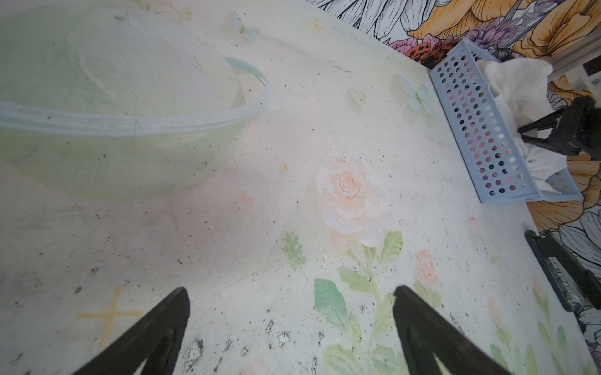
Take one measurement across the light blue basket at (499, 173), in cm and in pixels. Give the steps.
Actual span ~ 31.9 cm
Edges: (443, 59), (533, 201)
Span in the image = sqrt((533 - 443)**2 + (201 - 59)**2) = 168 px
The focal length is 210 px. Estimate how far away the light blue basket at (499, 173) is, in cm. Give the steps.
Distance = focal length * actual span / span in the image = 210 * 31.9 / 168 = 39.9 cm
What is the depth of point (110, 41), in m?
0.196
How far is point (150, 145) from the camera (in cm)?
18.2
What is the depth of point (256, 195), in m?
0.209
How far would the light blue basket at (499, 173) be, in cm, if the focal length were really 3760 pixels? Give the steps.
Distance = focal length * actual span / span in the image = 3760 * 31.9 / 168 = 714.0 cm
